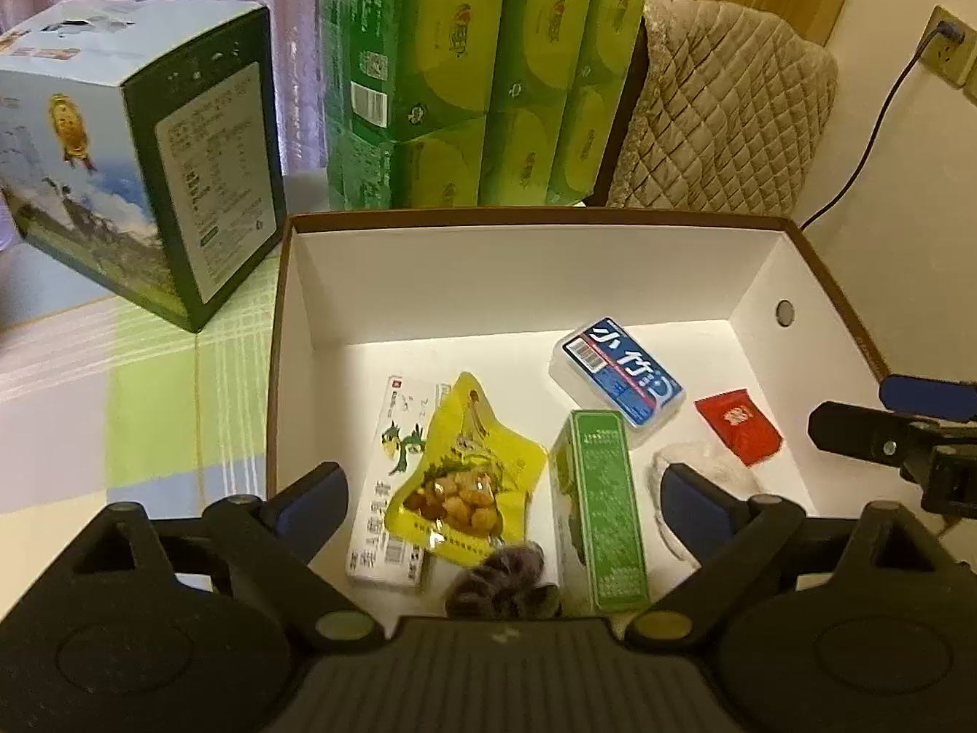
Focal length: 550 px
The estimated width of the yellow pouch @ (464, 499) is 6 cm.
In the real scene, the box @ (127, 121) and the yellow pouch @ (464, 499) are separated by 27 cm, point to point.
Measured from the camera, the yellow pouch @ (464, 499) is 28 cm away.
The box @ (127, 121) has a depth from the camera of 22 cm.
